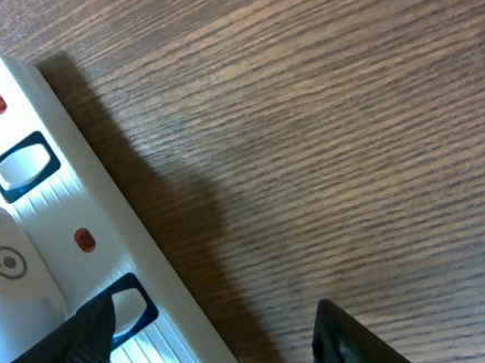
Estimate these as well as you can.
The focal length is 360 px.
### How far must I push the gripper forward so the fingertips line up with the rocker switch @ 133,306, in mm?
8

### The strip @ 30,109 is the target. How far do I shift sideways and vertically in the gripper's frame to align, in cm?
5.9 to the left; 4.6 up

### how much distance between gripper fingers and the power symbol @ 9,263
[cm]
5.6

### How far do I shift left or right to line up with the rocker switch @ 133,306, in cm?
2.4 to the left

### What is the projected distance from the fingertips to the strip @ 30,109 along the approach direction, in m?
0.041

